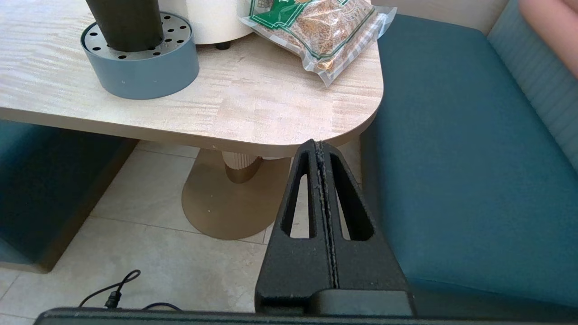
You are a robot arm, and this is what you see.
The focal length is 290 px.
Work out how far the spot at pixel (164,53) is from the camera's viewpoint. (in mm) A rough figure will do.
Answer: Close to 311 millimeters.
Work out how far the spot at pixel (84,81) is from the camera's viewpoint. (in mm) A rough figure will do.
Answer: Close to 341 millimeters.
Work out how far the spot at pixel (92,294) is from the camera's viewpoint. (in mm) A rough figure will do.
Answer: Close to 824 millimeters.
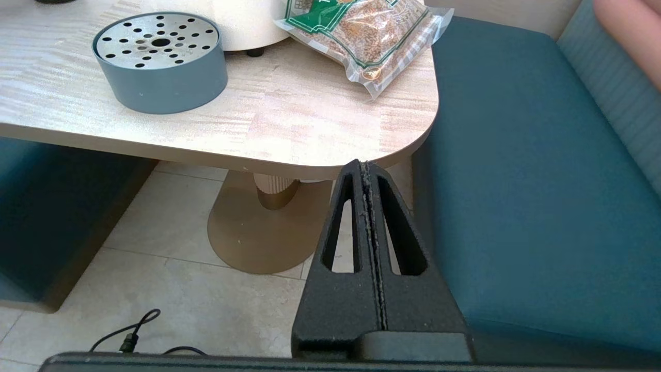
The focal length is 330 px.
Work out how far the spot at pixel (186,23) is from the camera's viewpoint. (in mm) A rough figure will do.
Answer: Close to 361 millimeters.
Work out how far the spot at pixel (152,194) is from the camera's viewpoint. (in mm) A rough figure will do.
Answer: Close to 1110 millimeters.
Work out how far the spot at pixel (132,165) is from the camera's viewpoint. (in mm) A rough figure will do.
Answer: Close to 1047 millimeters.
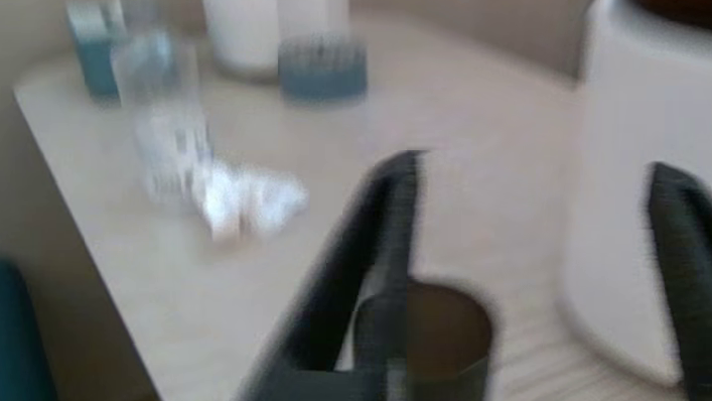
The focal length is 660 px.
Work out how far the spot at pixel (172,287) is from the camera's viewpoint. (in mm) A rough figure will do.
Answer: Close to 560 millimeters.
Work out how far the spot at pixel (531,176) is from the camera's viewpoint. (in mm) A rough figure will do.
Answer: Close to 699 millimeters.
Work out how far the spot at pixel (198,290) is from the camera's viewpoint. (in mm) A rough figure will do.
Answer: Close to 555 millimeters.
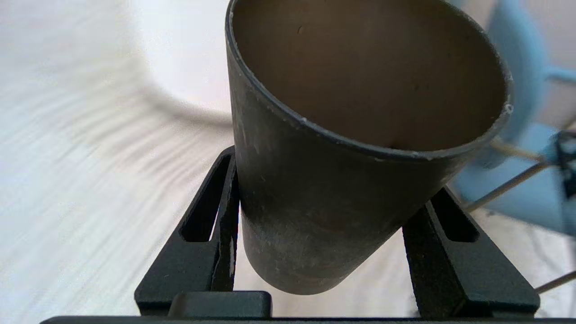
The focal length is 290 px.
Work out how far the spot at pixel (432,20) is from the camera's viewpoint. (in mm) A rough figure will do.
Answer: Close to 97 millimeters.
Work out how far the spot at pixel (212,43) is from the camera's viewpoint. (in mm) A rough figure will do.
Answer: Close to 237 millimeters.
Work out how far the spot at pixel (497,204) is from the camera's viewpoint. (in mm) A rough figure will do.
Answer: Close to 772 millimeters.
